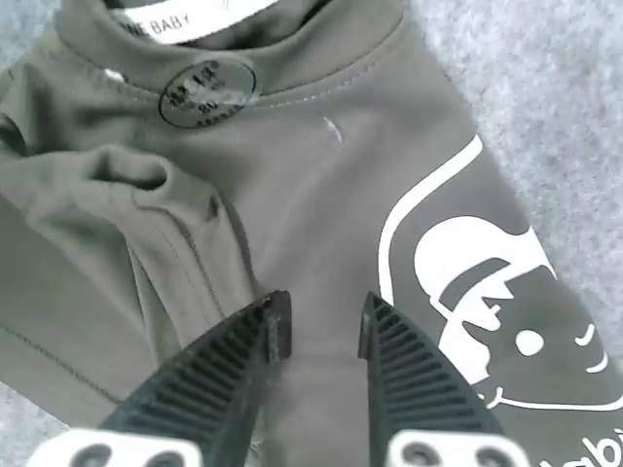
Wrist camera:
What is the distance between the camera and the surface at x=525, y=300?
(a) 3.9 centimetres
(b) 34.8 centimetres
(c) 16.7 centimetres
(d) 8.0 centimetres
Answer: c
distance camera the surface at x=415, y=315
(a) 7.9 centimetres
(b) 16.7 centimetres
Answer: b
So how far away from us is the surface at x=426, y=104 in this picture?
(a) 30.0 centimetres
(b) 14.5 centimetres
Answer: b
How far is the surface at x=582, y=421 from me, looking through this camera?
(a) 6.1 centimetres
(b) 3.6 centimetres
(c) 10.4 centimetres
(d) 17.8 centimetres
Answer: d
